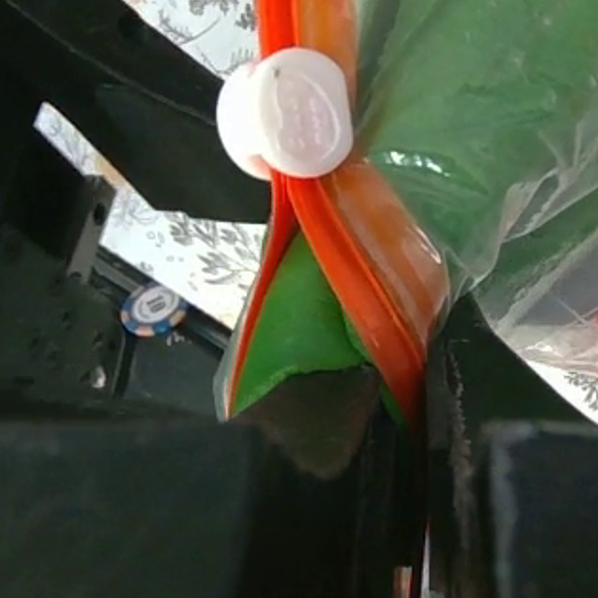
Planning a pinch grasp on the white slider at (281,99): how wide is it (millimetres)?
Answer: ~16 millimetres
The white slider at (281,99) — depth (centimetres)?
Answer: ~9.9 centimetres
